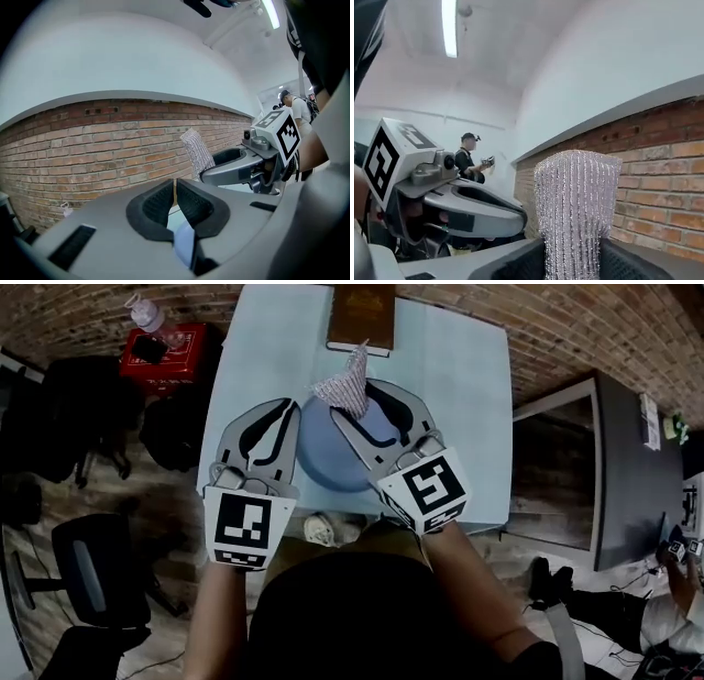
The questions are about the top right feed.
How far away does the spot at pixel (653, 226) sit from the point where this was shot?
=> Maybe 26.1 cm.
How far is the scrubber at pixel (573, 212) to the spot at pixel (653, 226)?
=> 48.9 cm
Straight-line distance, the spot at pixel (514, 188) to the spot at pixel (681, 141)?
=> Best guess: 238.3 cm.
